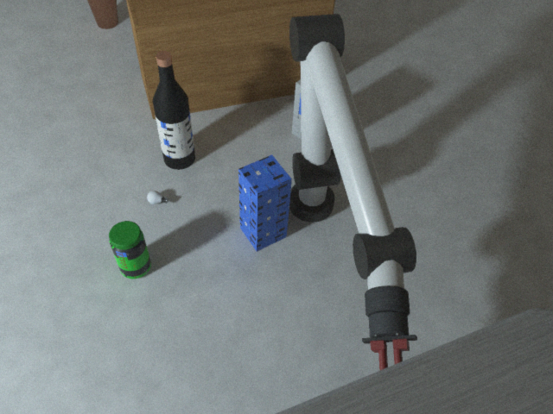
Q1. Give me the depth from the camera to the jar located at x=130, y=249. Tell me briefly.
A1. 102.0 cm or so.

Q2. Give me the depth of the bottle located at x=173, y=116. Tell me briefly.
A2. 115.4 cm or so.

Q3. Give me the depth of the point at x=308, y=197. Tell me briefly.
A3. 117.0 cm or so.

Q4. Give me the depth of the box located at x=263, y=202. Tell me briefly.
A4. 102.8 cm or so.

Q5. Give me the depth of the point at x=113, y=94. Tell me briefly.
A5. 144.1 cm or so.

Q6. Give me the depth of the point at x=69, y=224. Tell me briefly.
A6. 118.0 cm or so.

